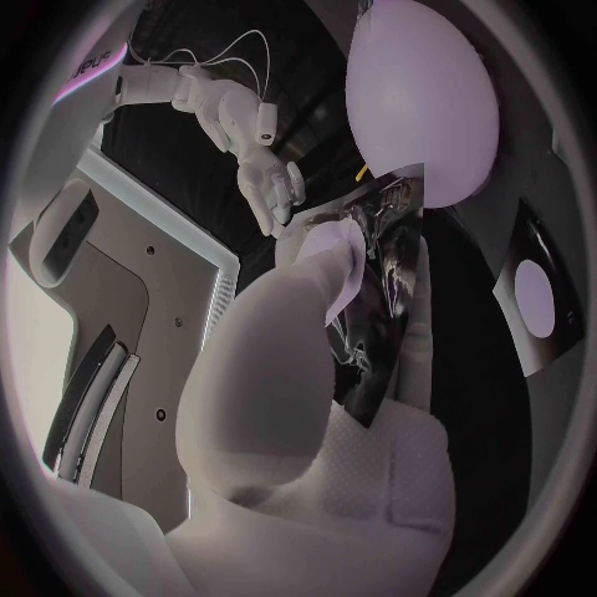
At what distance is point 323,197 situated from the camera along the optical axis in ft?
3.380

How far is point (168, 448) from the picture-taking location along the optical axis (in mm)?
829

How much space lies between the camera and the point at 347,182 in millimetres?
907

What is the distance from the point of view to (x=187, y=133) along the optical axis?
760 mm

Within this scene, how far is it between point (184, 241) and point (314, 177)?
117.7 cm

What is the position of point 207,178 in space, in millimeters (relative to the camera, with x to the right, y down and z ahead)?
(-695, -726, 1032)

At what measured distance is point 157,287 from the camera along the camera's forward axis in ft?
3.413

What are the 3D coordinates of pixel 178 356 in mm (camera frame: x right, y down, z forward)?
(-931, 348, 1073)

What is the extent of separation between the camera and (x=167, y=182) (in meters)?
1.007

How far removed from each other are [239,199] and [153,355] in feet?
3.778

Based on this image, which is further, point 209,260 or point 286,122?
point 209,260

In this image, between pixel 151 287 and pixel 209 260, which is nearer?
pixel 151 287

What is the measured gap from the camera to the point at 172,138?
29.89 inches

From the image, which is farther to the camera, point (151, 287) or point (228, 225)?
point (228, 225)

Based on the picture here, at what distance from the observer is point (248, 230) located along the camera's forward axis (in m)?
1.454

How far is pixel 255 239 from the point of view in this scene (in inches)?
59.95

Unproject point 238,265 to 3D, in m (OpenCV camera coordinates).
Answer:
(-0.633, -0.279, 1.652)

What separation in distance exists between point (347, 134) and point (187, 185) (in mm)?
1226

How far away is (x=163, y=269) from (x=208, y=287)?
41.5 centimetres

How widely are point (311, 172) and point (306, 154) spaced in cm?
11.8

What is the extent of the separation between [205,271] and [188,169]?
0.714m
